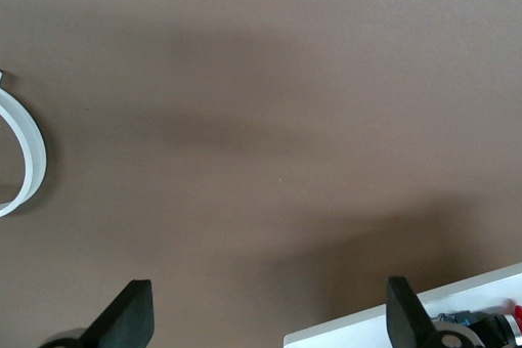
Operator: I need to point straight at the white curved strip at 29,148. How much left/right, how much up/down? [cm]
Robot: left by 26.6 and up by 2.9
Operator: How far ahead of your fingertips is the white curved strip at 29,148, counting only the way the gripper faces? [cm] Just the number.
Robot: 24.3
